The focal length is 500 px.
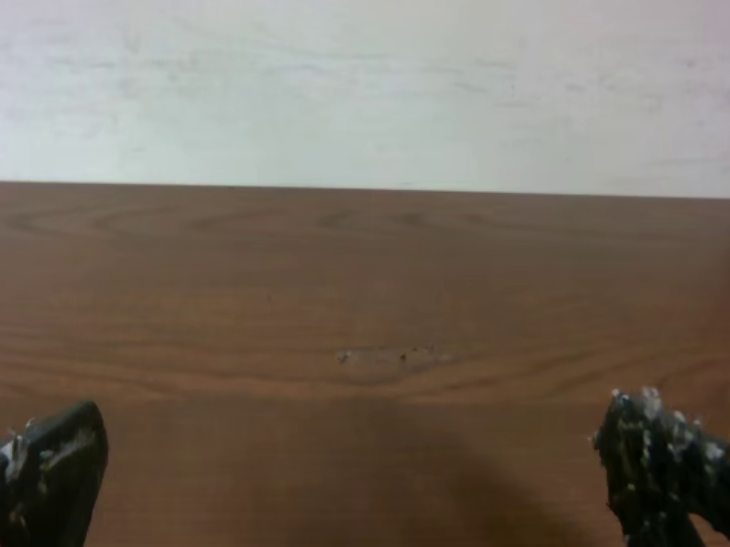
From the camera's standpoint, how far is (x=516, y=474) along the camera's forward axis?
28.2 centimetres

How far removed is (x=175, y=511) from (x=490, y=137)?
0.506 m

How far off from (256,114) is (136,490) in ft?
1.389

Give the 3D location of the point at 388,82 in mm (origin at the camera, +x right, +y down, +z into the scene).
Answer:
(26, -213, 549)

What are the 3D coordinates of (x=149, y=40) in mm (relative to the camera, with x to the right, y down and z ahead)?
(-230, -249, 512)

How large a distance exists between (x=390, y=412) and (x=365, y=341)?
0.231 feet

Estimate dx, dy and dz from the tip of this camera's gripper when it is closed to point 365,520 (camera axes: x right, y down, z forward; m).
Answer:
(0.005, 0.093, 0.159)

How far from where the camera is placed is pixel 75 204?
0.539m

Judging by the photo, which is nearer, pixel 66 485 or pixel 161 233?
pixel 66 485

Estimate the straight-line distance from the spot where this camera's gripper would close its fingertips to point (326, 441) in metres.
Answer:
0.210

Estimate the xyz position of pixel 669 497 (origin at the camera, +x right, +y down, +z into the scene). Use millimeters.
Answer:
(47, 35, 78)

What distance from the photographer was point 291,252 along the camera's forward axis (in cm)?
47.5

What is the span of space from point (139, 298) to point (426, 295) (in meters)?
0.241

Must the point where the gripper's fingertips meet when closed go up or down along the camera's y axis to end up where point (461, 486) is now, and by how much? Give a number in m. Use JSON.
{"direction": "down", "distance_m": 0.083}

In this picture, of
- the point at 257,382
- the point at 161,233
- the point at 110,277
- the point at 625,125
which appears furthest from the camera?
the point at 625,125

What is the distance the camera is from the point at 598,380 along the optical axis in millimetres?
350

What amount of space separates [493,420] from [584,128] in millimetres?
420

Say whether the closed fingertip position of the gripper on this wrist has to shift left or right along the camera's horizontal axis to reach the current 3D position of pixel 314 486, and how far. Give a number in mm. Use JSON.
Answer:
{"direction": "left", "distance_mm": 23}

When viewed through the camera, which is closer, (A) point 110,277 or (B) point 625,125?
(A) point 110,277

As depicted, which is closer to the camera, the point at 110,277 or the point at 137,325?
the point at 137,325

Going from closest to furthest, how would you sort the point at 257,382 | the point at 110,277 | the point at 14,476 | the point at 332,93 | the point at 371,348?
1. the point at 14,476
2. the point at 257,382
3. the point at 371,348
4. the point at 110,277
5. the point at 332,93

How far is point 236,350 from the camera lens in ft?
1.167

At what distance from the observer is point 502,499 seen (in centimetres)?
26.8

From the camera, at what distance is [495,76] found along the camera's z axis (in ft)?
1.817

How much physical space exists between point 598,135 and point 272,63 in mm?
388

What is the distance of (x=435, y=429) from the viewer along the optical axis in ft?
1.005

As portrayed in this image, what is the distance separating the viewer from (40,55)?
0.512 m
